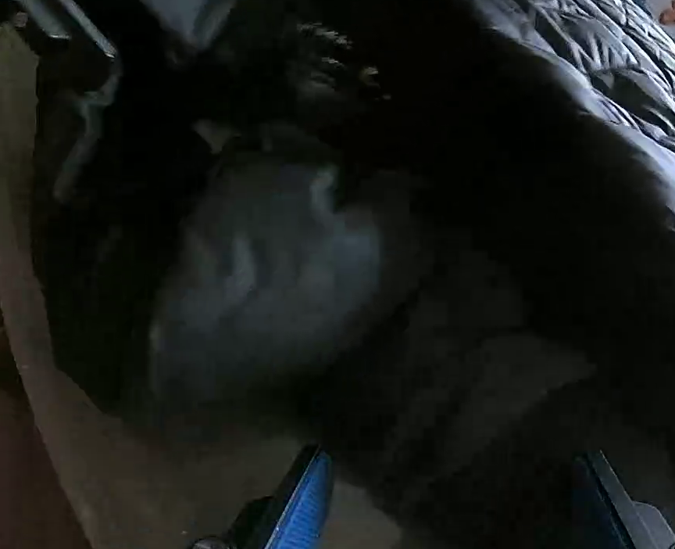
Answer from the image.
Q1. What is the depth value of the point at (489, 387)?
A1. The point at (489, 387) has a depth from the camera of 11.2 cm.

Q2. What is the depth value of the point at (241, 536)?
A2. The point at (241, 536) has a depth from the camera of 7.8 cm.

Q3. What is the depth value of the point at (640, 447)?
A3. The point at (640, 447) has a depth from the camera of 9.4 cm.

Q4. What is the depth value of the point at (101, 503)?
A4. The point at (101, 503) has a depth from the camera of 11.9 cm.

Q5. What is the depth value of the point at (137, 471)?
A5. The point at (137, 471) has a depth from the camera of 12.7 cm.

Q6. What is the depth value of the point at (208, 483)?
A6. The point at (208, 483) has a depth from the camera of 12.8 cm.

